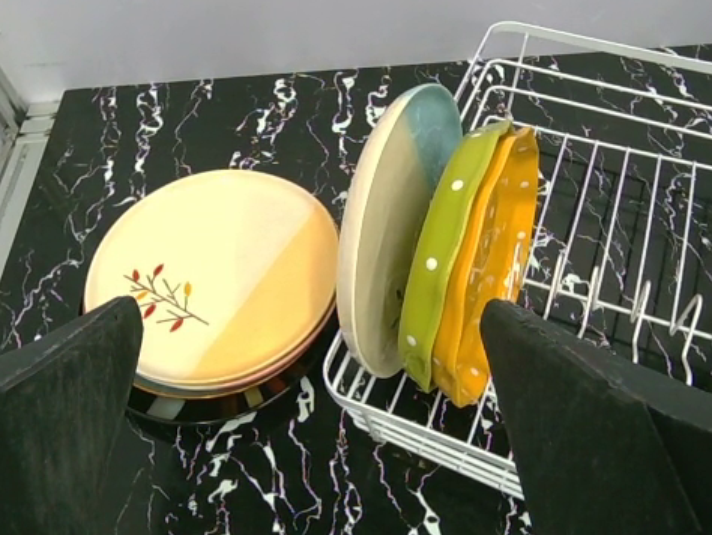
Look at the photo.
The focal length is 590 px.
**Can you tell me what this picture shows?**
A robot gripper's two dark fingers reach over a black marbled surface with a stack of plates on the left and a white wire rack holding colourful dishes on the right.

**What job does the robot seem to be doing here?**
Moving plates between a stack and a rack

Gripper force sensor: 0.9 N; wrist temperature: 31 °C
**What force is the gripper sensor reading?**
The gripper force sensor reads 0.9 N.

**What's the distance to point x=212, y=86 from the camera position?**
68.4 cm

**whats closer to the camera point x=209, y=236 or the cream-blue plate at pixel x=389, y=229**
the cream-blue plate at pixel x=389, y=229

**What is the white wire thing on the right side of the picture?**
It is a dish rack.

